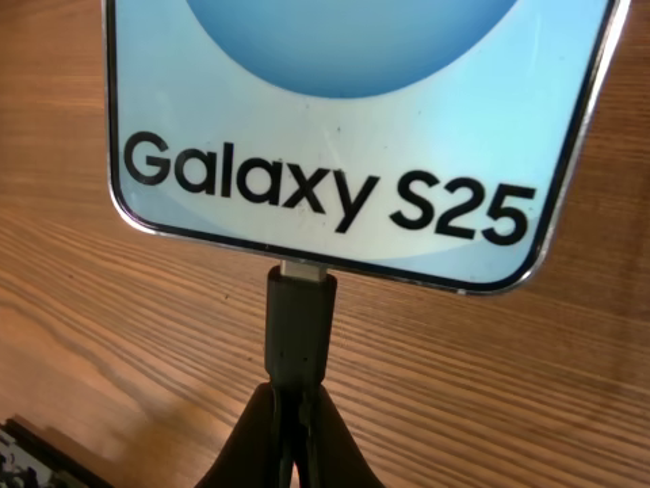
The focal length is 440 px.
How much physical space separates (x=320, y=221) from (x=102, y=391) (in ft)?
1.425

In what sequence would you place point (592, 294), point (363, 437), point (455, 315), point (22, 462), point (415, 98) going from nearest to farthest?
1. point (415, 98)
2. point (592, 294)
3. point (455, 315)
4. point (363, 437)
5. point (22, 462)

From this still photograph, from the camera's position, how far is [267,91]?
0.207 feet

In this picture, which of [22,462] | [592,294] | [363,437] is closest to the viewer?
[592,294]

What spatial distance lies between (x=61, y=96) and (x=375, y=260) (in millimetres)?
511

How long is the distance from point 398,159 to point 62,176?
486 mm

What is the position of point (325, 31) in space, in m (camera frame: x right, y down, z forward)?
(0.000, -0.029, 0.060)

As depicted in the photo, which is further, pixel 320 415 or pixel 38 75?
pixel 38 75

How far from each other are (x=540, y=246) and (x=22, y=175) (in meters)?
0.567

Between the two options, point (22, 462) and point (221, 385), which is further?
point (22, 462)

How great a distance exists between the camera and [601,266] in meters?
0.255

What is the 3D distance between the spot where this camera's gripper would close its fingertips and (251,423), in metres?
0.024

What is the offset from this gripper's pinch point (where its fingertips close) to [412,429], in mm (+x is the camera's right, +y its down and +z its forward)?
(64, 87, 199)

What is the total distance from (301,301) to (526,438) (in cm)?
24.6

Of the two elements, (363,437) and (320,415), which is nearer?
(320,415)

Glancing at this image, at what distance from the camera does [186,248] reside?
376 mm

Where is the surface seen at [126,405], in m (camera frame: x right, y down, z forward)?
(-0.187, 0.152, 0.399)

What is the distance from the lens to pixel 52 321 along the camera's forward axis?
1.469 feet

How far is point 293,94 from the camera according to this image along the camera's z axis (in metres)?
0.063

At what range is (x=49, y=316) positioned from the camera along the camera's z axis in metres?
0.450

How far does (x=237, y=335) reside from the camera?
0.351 metres

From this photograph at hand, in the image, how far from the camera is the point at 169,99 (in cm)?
6.5

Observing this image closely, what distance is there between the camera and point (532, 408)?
0.874 ft

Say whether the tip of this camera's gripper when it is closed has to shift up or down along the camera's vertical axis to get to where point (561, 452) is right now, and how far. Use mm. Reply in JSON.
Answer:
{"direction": "down", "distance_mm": 84}

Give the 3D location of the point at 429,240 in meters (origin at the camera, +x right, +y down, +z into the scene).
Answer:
(0.015, -0.001, 0.065)

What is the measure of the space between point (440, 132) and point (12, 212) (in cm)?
57.0

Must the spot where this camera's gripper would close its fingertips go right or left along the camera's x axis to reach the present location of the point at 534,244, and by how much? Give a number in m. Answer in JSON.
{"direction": "right", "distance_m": 0.036}
